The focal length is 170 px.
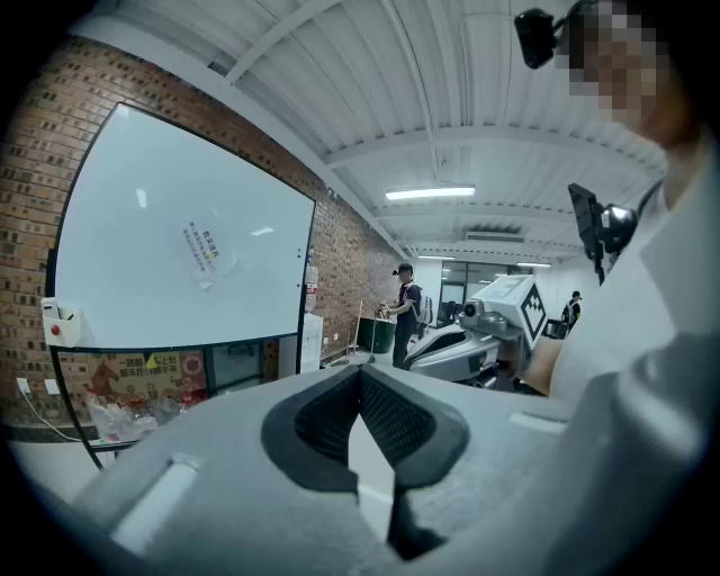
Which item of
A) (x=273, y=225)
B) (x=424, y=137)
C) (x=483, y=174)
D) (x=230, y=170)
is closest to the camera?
(x=230, y=170)

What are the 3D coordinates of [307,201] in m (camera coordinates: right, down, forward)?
(-0.429, -0.667, 1.212)

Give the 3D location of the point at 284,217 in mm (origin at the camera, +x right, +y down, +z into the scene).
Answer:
(-533, -472, 1046)

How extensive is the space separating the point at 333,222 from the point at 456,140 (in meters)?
2.230

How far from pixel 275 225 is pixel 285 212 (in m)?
0.133

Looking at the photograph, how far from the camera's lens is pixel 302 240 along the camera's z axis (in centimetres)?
119.9

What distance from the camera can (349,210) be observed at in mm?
3237

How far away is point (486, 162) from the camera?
6.483 feet

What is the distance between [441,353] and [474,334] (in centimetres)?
5.9

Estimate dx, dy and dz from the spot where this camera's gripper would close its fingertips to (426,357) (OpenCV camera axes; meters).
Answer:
(0.059, 0.020, 0.054)

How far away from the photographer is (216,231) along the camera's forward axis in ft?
2.226

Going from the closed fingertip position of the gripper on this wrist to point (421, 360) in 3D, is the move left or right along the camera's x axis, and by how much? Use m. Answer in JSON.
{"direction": "right", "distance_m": 0.053}

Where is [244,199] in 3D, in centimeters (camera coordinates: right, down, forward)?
(-67.0, -49.8, 78.9)

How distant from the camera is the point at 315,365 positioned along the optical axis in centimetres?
205.7

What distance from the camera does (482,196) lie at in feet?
9.417

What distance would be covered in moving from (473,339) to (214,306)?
1.023 m

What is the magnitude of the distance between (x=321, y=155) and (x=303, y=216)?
1.932 meters

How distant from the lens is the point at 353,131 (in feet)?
6.297

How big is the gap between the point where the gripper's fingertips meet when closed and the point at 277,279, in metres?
1.091

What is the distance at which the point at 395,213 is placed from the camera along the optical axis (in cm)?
398.0

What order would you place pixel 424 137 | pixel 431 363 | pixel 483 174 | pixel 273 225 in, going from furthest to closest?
pixel 483 174 > pixel 424 137 > pixel 273 225 > pixel 431 363

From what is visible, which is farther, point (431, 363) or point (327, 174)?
point (327, 174)

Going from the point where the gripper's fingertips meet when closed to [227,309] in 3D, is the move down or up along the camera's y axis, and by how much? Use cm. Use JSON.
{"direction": "down", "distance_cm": 6.9}

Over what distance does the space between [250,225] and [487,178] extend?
361.4 cm

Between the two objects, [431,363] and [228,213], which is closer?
[431,363]

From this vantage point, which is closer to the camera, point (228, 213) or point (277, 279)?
point (228, 213)

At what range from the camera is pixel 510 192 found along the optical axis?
2.476m
